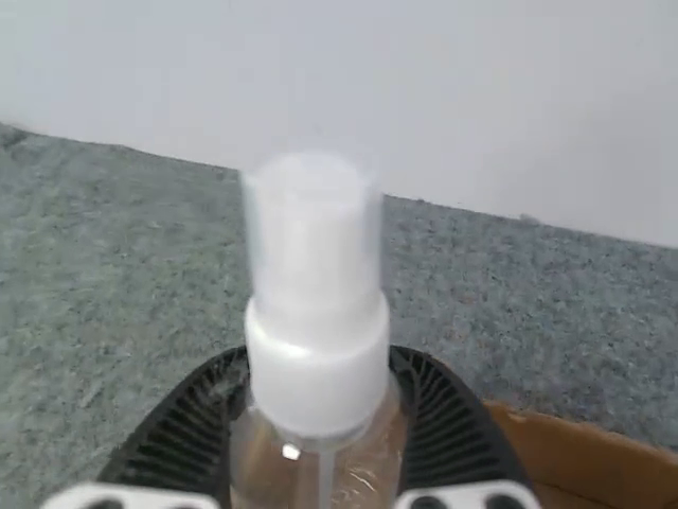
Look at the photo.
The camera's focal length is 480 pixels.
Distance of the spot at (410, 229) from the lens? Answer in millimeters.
~441 mm.
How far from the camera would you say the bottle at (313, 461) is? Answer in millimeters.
~106 mm.
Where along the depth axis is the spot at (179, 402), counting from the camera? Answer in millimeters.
~98 mm.
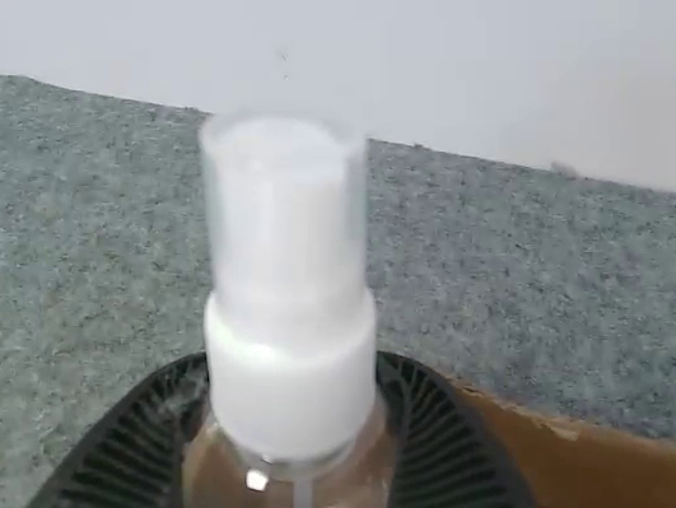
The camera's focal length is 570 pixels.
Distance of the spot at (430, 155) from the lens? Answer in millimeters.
~431 mm.
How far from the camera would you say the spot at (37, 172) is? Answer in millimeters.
~410 mm.
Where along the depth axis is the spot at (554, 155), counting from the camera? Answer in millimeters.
~428 mm.
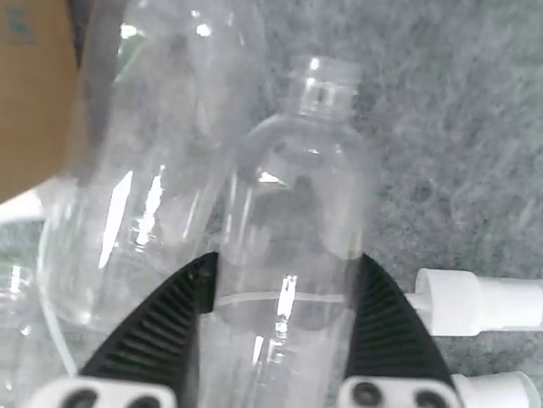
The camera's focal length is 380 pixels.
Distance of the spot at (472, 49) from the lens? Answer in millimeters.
~116 mm.
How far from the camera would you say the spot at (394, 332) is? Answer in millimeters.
~96 mm.
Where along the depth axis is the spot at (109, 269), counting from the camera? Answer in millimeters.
~146 mm.
